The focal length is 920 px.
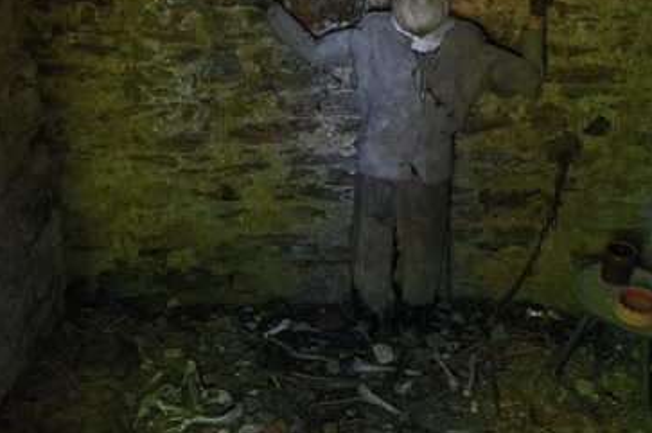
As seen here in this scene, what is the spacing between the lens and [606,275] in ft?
12.5

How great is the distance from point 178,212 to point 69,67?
0.80 meters

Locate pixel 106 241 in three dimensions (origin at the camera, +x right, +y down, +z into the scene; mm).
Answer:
(-1006, 114, 4259)

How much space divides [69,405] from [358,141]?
1.61m

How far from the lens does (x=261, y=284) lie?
14.4ft

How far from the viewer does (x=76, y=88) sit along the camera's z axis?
390cm

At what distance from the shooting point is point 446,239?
13.1 ft

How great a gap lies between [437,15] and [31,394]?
2250 mm

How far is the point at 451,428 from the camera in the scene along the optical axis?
147 inches

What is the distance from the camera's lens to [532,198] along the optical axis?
4088mm

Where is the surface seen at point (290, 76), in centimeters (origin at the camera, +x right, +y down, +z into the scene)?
(-15, -59, 387)

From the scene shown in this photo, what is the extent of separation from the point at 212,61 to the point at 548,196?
62.3 inches

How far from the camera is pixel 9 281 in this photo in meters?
3.74

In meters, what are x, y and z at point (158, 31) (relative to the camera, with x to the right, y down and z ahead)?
(-0.69, -0.76, 3.77)

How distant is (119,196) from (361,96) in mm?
1237

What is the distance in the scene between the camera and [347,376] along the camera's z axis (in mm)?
3973

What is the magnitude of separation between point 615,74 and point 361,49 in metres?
1.09

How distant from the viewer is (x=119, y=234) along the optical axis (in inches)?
167
